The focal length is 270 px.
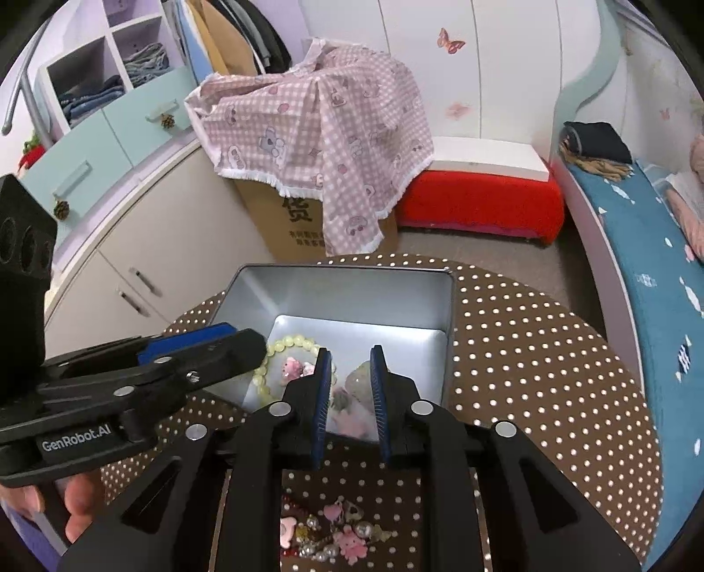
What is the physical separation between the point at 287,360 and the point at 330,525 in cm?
12.5

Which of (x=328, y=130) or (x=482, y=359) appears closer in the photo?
(x=482, y=359)

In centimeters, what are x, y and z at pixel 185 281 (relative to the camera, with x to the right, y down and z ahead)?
(-50.4, -3.5, 74.3)

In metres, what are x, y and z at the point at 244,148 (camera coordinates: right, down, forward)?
(-0.299, -0.423, 0.673)

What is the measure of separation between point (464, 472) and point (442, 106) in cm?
139.6

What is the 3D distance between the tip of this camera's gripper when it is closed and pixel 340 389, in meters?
0.056

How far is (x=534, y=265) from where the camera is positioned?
39.79 inches

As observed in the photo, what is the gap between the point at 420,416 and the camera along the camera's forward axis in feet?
0.229

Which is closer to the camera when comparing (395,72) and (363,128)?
(363,128)

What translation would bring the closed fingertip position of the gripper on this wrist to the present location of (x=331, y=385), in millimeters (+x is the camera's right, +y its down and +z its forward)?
(-12, 28, 53)

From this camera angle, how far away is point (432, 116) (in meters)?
1.068

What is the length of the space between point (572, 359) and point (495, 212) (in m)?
1.051

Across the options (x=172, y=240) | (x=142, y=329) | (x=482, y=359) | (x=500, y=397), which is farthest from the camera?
(x=172, y=240)

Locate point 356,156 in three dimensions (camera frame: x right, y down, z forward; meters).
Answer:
(0.024, -0.349, 0.636)

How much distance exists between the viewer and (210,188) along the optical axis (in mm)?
766

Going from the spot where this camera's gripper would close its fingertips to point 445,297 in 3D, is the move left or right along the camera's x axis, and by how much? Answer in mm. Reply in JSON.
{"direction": "right", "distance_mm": 56}

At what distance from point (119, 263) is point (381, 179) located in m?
0.787

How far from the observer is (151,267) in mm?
617

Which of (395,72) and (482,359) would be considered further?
(395,72)

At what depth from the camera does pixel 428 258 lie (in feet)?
0.782

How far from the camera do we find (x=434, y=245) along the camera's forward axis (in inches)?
47.69

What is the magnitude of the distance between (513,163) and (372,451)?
1161 millimetres

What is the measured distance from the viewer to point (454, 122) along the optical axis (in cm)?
105.4

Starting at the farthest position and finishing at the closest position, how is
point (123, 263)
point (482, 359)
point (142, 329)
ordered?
1. point (142, 329)
2. point (123, 263)
3. point (482, 359)

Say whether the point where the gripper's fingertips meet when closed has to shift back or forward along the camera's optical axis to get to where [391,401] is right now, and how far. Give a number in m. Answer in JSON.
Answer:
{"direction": "back", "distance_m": 0.048}

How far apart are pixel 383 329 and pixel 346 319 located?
30 mm

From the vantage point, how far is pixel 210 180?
0.755m
